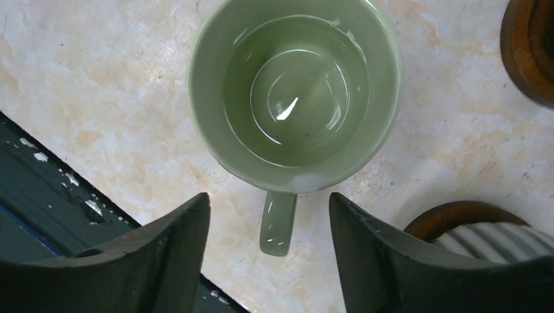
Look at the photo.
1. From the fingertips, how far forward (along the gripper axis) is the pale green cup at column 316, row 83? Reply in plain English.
Looking down the gripper's axis, the fingertips are behind the pale green cup at column 316, row 83 by 8.0 cm.
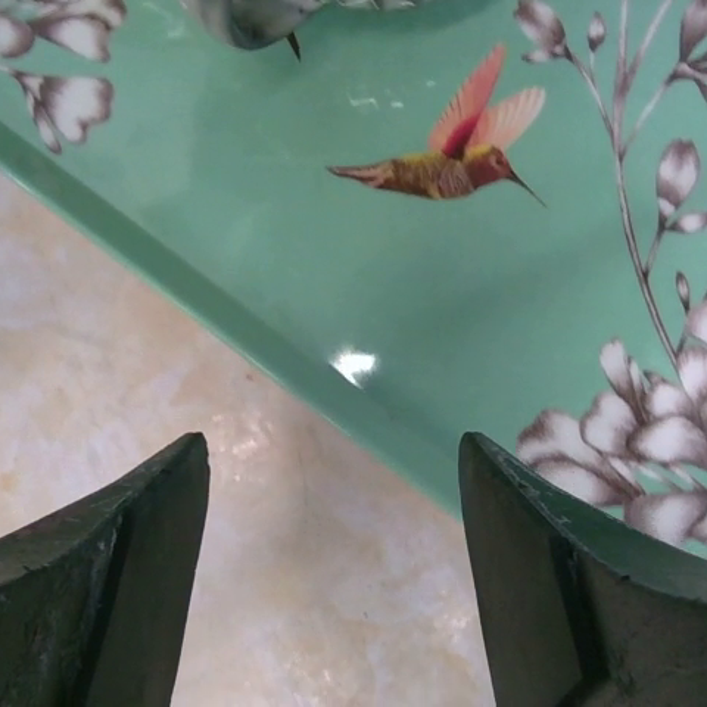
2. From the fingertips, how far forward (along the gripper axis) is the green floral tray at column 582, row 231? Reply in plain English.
Looking down the gripper's axis, the fingertips are behind the green floral tray at column 582, row 231 by 8.2 cm.
